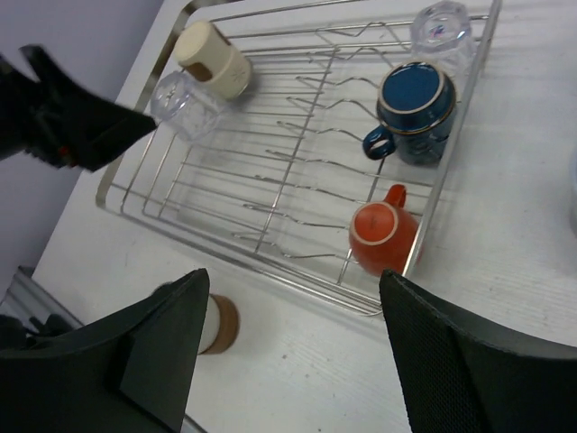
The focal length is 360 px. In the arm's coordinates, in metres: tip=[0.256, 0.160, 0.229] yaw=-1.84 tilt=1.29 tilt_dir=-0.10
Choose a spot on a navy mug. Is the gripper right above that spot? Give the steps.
Navy mug: pixel (417, 94)
Where the gripper would land: (411, 314)
Gap right in the image ≈ 0.046 m
Gap up in the image ≈ 0.152 m
Image right, in the arm's axes = (cos(yaw), sin(yaw)) = (cos(-1.84), sin(-1.84)) = (-0.266, -0.964)
Image up, in the arm's axes = (-sin(yaw), cos(yaw)) = (0.964, -0.266)
Move = gap right × image right + gap up × image up = 0.046 × (-0.266, -0.964) + 0.152 × (0.964, -0.266) = (0.134, -0.085) m
Goal = tip + move = (0.256, 0.160) + (0.134, -0.085) = (0.390, 0.075) m
Length of the move = √(0.134² + (-0.085)²) = 0.159 m
Lined up (within 0.02 m)? 0.159 ≥ 0.02, so no
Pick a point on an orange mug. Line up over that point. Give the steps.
Orange mug: pixel (383, 229)
Where the gripper would land: (411, 314)
Gap right in the image ≈ 0.004 m
Gap up in the image ≈ 0.057 m
Image right, in the arm's axes = (cos(yaw), sin(yaw)) = (cos(-1.84), sin(-1.84)) = (-0.266, -0.964)
Image up, in the arm's axes = (-sin(yaw), cos(yaw)) = (0.964, -0.266)
Move = gap right × image right + gap up × image up = 0.004 × (-0.266, -0.964) + 0.057 × (0.964, -0.266) = (0.054, -0.019) m
Goal = tip + move = (0.256, 0.160) + (0.054, -0.019) = (0.310, 0.141) m
Length of the move = √(0.054² + (-0.019)²) = 0.057 m
Lined up already (within 0.02 m)? 0.057 ≥ 0.02, so no
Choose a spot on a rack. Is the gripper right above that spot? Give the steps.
Rack: pixel (263, 196)
Where the gripper would land: (411, 314)
Gap right in the image ≈ -0.166 m
Gap up in the image ≈ 0.155 m
Image right, in the arm's axes = (cos(yaw), sin(yaw)) = (cos(-1.84), sin(-1.84)) = (-0.266, -0.964)
Image up, in the arm's axes = (-sin(yaw), cos(yaw)) = (0.964, -0.266)
Move = gap right × image right + gap up × image up = -0.166 × (-0.266, -0.964) + 0.155 × (0.964, -0.266) = (0.194, 0.119) m
Goal = tip + move = (0.256, 0.160) + (0.194, 0.119) = (0.450, 0.279) m
Length of the move = √(0.194² + 0.119²) = 0.228 m
Lined up (within 0.02 m)? 0.228 ≥ 0.02, so no
